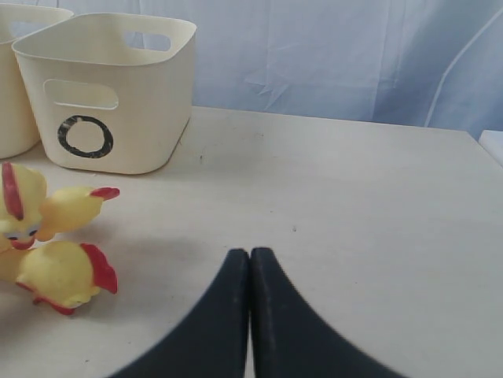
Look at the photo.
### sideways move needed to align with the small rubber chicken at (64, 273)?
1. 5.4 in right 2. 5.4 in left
2

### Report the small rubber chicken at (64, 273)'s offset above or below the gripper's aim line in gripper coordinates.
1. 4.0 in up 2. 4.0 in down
2

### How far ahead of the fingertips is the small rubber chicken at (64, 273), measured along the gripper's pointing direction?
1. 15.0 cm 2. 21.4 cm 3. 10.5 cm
1

